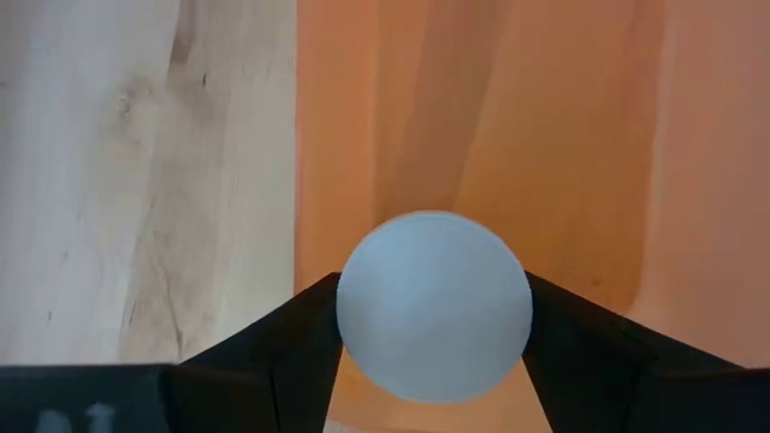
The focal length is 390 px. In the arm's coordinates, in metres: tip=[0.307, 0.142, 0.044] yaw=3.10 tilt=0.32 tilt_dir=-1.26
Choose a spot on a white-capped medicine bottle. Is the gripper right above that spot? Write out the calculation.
White-capped medicine bottle: pixel (434, 304)
Spot straight below the gripper: (424, 288)
Error right in the image ≈ 0.003 m
Error up in the image ≈ 0.001 m
Image right, in the arm's axes = (cos(yaw), sin(yaw)) = (cos(3.10), sin(3.10)) = (-0.999, 0.042)
Image up, in the arm's axes = (-sin(yaw), cos(yaw)) = (-0.042, -0.999)
Move = error right × image right + error up × image up = 0.003 × (-0.999, 0.042) + 0.001 × (-0.042, -0.999) = (-0.003, -0.001) m
Target = tip + move = (0.307, 0.142) + (-0.003, -0.001) = (0.304, 0.141) m
Length of the move = √((-0.003)² + (-0.001)²) = 0.003 m
Lined up (within 0.02 m)? 0.003 < 0.02, so yes
